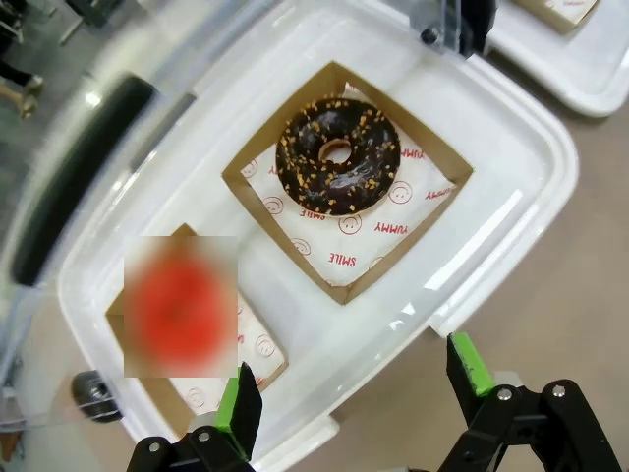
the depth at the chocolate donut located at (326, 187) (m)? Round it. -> Roughly 0.25 meters.
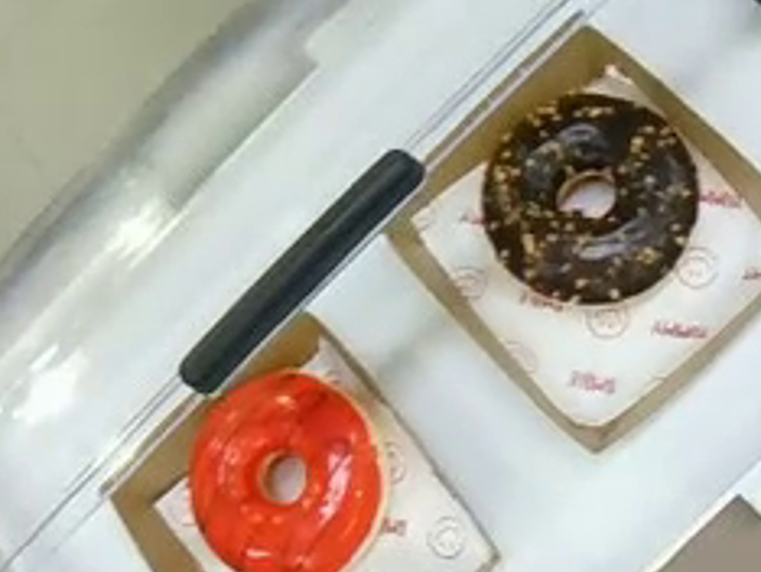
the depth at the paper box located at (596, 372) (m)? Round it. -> Roughly 0.51 meters.
